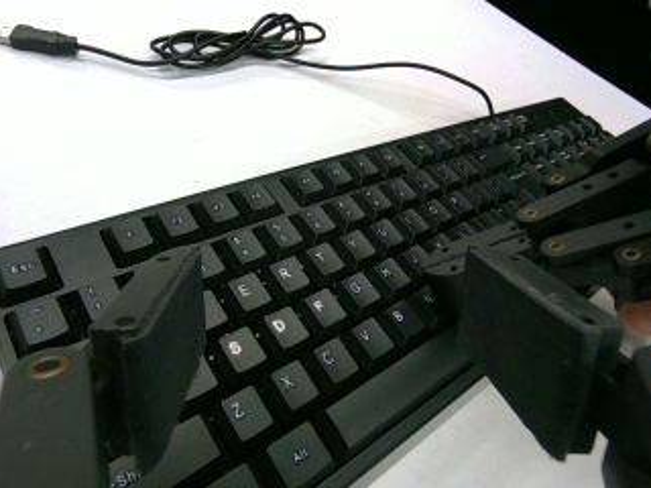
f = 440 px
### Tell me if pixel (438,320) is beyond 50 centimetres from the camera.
No.

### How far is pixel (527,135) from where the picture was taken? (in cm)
Approximately 31.9 centimetres.

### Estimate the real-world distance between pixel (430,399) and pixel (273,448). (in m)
Approximately 0.066 metres.

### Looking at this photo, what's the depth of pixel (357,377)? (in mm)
Approximately 163 millimetres.

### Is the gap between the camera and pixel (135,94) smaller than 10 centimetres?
No.

